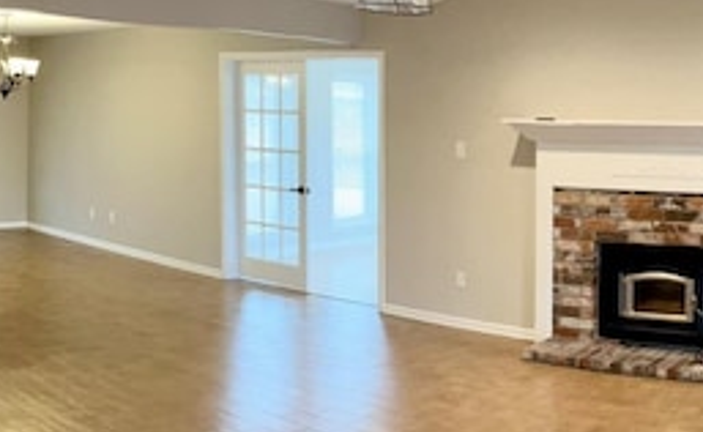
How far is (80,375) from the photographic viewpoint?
6.16 metres

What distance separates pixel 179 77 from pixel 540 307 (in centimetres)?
453

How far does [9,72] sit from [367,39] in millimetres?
4181

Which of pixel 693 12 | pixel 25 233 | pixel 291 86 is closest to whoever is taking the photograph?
pixel 693 12

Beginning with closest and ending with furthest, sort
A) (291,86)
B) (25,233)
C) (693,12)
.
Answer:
(693,12) → (291,86) → (25,233)

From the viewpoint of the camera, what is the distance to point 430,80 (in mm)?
7739

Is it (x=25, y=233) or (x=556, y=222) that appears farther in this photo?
(x=25, y=233)

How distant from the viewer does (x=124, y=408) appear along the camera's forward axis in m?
5.48

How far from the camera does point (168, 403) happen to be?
5.59m

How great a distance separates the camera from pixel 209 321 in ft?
25.5

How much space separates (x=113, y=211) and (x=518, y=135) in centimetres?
533

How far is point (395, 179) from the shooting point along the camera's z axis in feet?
26.2

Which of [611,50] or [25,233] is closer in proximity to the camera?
[611,50]

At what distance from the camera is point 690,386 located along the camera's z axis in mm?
5925

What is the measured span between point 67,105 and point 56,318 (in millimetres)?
4731

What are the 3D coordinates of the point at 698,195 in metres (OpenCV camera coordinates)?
(2.10, -0.12, 6.52)

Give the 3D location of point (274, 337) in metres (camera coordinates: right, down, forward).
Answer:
(-0.51, 0.82, 7.25)

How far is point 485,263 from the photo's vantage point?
7.49 meters

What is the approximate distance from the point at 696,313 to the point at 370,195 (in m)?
3.85

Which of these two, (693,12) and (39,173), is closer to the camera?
(693,12)

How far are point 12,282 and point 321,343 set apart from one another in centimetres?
352

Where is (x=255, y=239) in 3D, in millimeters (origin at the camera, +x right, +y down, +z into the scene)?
(-847, 210, 9625)

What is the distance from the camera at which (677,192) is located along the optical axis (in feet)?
21.6
